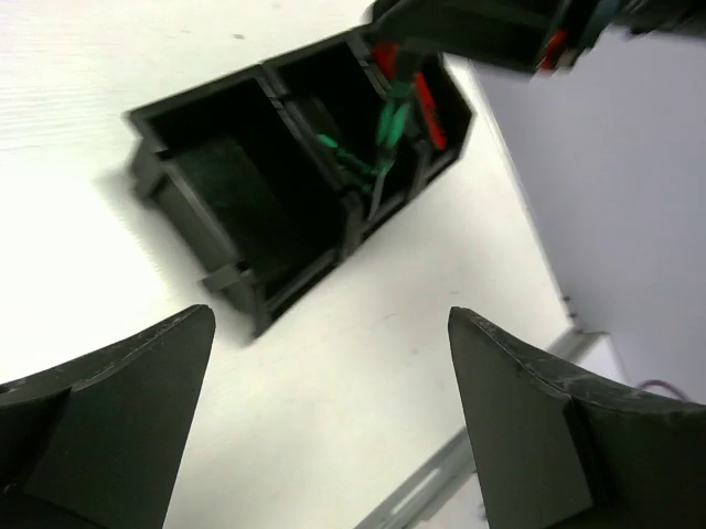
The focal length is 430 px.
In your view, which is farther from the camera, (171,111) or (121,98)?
(121,98)

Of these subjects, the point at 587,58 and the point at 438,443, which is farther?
the point at 587,58

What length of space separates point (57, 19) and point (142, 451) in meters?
0.383

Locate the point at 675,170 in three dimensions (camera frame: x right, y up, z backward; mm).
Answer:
(453, 135, -586)

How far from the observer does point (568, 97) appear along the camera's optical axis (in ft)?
2.132

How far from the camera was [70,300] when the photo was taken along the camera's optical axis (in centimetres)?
30.3

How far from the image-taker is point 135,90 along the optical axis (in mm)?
362

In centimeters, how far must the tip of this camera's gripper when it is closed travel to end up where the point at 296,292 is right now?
22.1

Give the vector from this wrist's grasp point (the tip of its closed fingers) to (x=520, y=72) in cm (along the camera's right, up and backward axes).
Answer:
(9.3, 11.5, -6.5)

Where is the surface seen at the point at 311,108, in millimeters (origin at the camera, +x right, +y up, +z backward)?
(-36, 173, -468)

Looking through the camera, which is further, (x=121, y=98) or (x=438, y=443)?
(x=438, y=443)

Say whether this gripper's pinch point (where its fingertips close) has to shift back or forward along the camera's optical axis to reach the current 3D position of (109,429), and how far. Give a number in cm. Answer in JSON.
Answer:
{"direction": "back", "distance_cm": 6.3}

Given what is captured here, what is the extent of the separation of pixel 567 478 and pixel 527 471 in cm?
1.7

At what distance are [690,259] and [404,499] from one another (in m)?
0.524

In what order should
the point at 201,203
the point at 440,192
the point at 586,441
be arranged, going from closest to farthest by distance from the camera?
the point at 586,441, the point at 201,203, the point at 440,192

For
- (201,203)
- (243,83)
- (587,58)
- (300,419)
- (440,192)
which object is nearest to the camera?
(201,203)

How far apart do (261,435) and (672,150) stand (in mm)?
635

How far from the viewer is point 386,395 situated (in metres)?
0.444

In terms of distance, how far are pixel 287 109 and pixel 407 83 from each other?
14.8 cm

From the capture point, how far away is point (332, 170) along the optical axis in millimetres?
364

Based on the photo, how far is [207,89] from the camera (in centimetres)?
31.4

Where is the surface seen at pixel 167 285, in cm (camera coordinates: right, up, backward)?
(-14.1, -1.4, -34.3)

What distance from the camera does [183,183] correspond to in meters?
0.289

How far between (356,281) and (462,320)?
321mm

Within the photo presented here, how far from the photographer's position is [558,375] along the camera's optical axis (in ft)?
0.282

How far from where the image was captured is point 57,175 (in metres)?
0.315

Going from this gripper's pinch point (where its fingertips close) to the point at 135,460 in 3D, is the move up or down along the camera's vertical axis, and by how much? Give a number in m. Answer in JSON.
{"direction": "down", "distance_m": 0.027}
